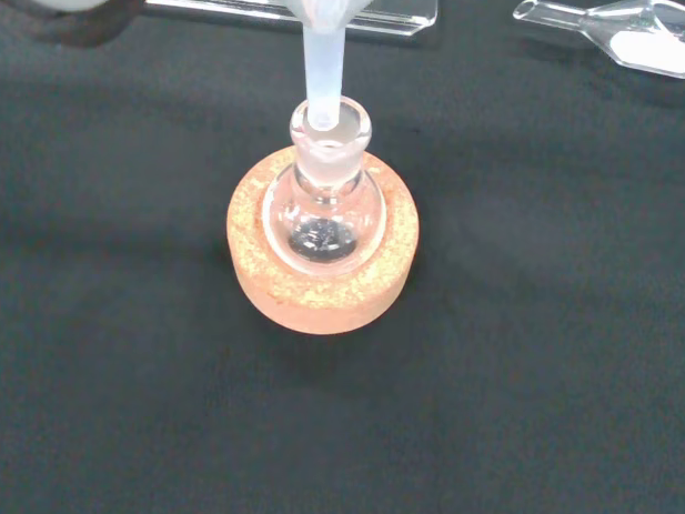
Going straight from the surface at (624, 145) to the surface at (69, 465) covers 28.6cm.
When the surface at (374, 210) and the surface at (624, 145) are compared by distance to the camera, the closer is the surface at (374, 210).
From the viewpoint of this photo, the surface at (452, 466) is 26.5cm away.
